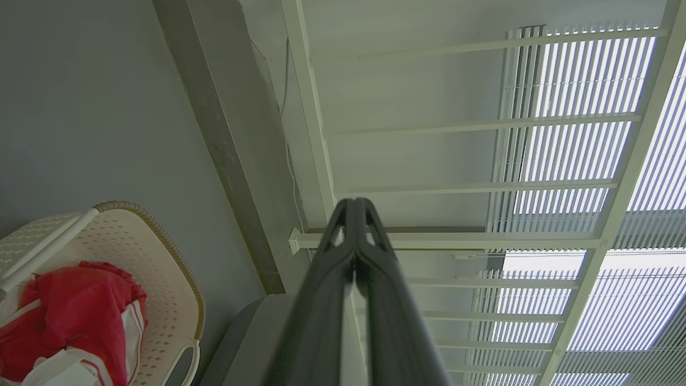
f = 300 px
Prompt: More than 300 cm between the camera and the spot at (x=314, y=207)? Yes or no?
Response: no

Prompt: Estimate how far from the lens the spot at (x=263, y=148) is.
Response: 88.8 cm, roughly.

Prompt: Is the spot at (x=534, y=203) at a shallower depth than the spot at (x=89, y=355)? Yes or no?
Response: no

